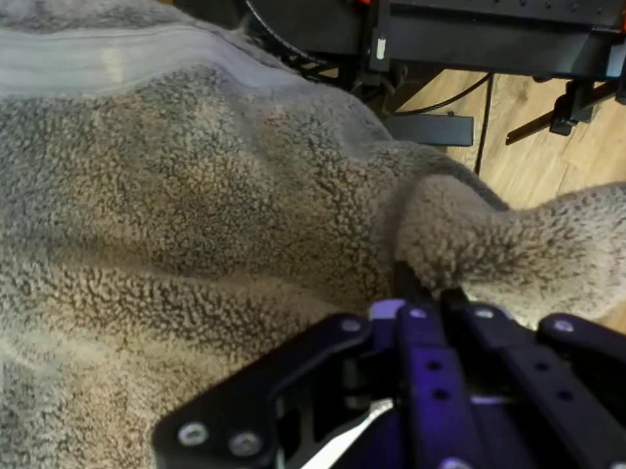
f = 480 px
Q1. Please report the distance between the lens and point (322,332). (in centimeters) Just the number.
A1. 11.6

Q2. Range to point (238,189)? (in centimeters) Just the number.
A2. 17.0

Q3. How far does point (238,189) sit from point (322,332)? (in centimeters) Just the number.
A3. 7.2

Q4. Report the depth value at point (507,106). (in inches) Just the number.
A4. 50.9

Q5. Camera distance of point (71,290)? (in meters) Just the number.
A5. 0.171

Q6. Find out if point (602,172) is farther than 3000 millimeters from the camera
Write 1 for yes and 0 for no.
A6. 0

